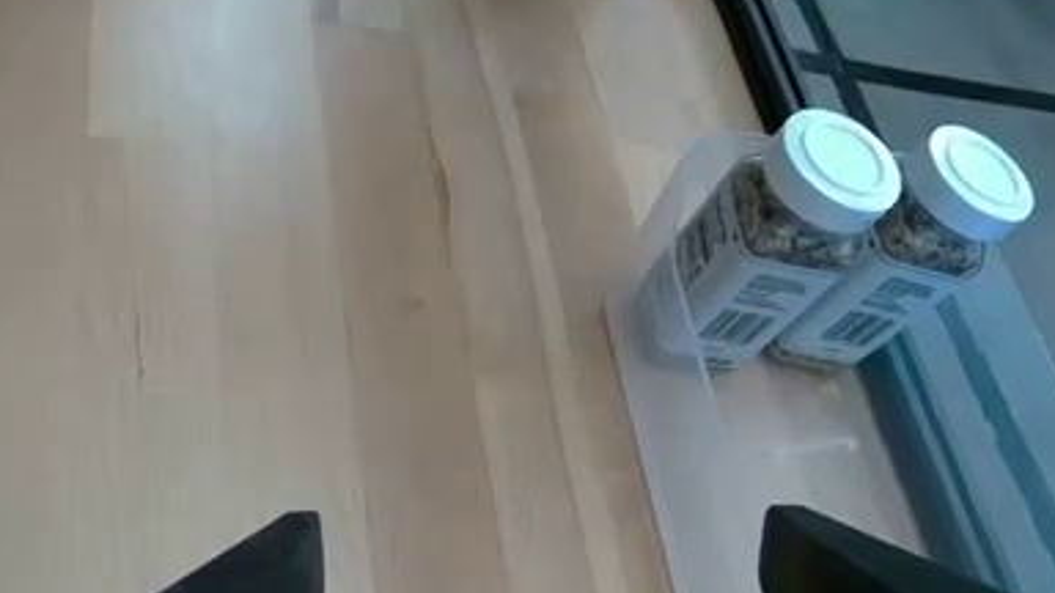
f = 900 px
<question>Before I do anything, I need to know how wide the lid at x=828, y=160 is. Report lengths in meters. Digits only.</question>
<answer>0.042</answer>
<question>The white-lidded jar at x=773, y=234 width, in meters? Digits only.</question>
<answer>0.055</answer>
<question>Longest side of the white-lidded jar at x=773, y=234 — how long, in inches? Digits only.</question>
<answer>4.0</answer>
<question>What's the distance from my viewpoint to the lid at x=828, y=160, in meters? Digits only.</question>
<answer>0.289</answer>
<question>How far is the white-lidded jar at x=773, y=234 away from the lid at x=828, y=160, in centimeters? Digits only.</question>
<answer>2.9</answer>
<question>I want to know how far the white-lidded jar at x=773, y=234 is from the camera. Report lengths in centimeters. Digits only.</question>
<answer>30.3</answer>
